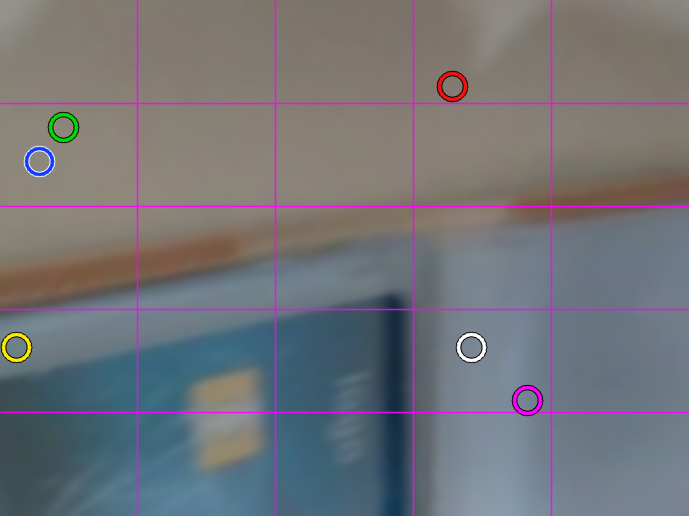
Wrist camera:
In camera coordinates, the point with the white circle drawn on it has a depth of 5.6 in.
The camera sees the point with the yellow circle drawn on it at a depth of 4.0 in.
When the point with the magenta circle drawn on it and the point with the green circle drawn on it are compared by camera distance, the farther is the point with the magenta circle drawn on it.
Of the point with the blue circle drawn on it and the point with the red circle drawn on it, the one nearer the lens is the point with the blue circle drawn on it.
